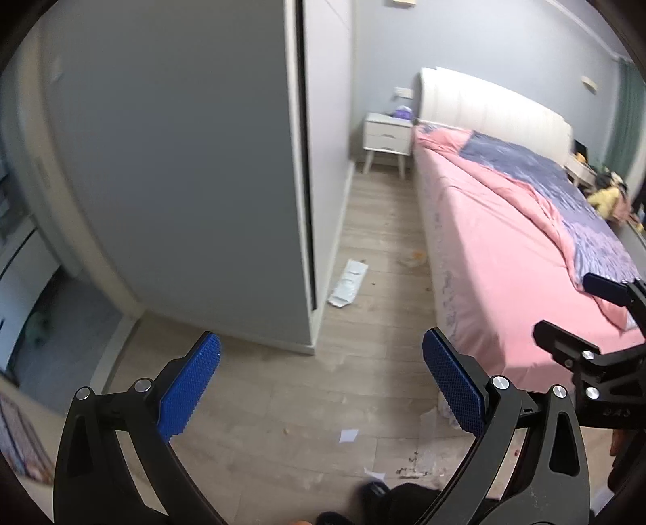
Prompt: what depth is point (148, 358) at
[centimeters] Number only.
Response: 93.5

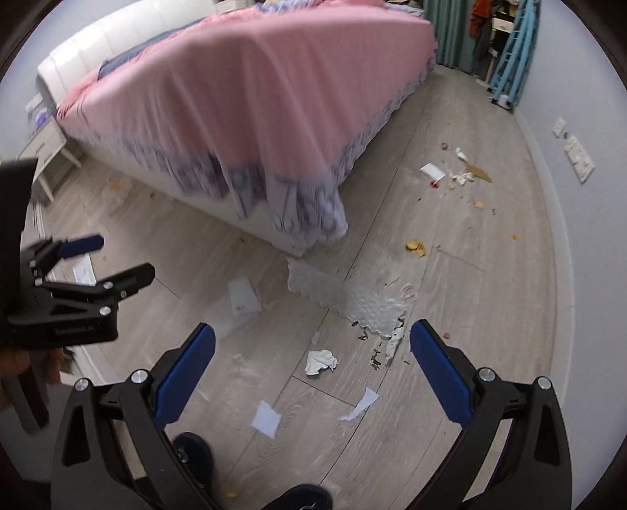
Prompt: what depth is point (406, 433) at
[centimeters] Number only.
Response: 36.4

